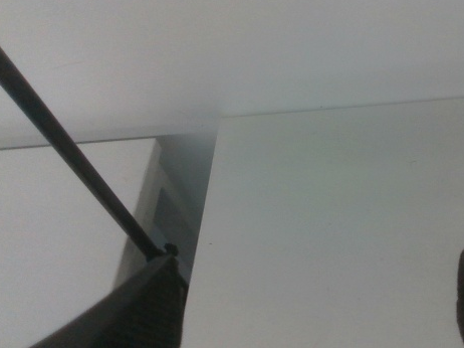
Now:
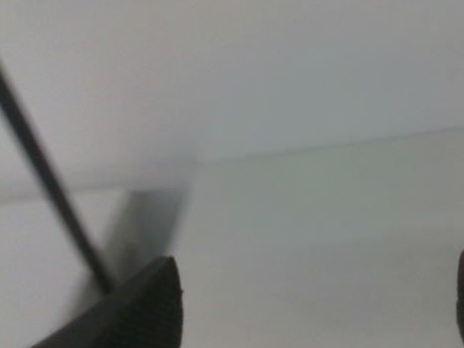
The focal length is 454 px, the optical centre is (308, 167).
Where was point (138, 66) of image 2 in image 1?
[160, 25]
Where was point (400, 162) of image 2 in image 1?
[422, 133]
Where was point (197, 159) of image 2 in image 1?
[220, 110]
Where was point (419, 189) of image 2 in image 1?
[438, 168]
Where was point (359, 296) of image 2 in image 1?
[373, 280]
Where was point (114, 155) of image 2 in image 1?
[139, 104]
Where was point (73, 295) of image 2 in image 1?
[116, 254]
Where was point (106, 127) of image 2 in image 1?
[130, 79]
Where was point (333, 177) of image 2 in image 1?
[355, 145]
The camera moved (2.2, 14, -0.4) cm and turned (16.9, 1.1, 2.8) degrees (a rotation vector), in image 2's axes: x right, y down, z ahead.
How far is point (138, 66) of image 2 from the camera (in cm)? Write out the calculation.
In image 1: (160, 25)
Lens distortion: small
Corrected for the turn = (160, 25) rotated by (-16.9, -1.1, -2.8) degrees = (154, 170)
Disparity in y = 170 - 66 = 104 px
Pixels from centre = 170 - 167 = 3 px
Depth = (focal length * move down - pixels from centre * move ahead) / disparity = (454 * 14 - 3 * (-0.4)) / 104 = (6356 - (-1.2)) / 104 = 6357.2 / 104 = 61.1 cm
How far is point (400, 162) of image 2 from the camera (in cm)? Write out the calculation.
In image 1: (422, 133)
Lens distortion: small
Corrected for the turn = (422, 133) rotated by (-16.9, -1.1, -2.8) degrees = (416, 263)
Disparity in y = 263 - 162 = 101 px
Pixels from centre = 263 - 167 = 96 px
Depth = (focal length * move down - pixels from centre * move ahead) / disparity = (454 * 14 - 96 * (-0.4)) / 101 = (6356 - (-38.4)) / 101 = 6394.4 / 101 = 63.3 cm
